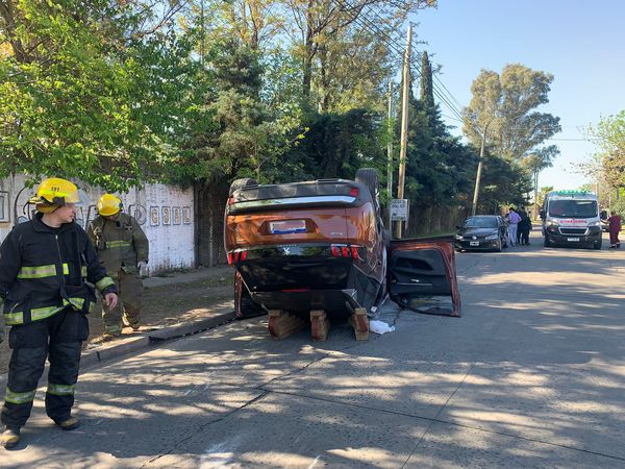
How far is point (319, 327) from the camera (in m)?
6.367
